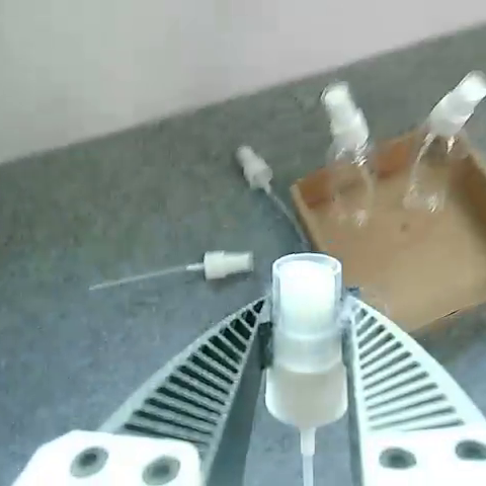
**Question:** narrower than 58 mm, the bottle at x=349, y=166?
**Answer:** Yes

